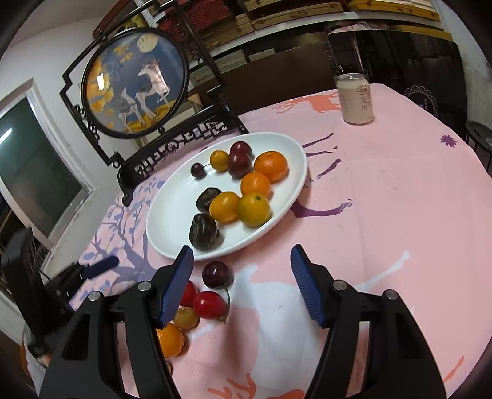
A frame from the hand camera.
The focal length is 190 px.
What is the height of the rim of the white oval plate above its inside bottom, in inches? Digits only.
1.2
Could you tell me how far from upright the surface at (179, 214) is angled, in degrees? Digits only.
83
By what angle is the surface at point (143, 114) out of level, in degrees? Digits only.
88
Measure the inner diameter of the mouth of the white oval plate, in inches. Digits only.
9.7
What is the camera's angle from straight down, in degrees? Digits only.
52
